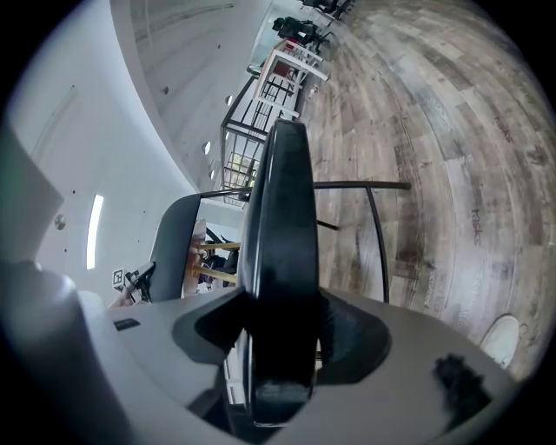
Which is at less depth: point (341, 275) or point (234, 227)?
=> point (341, 275)
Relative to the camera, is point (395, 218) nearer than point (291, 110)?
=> yes
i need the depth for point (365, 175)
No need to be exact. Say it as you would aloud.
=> fifty-six centimetres
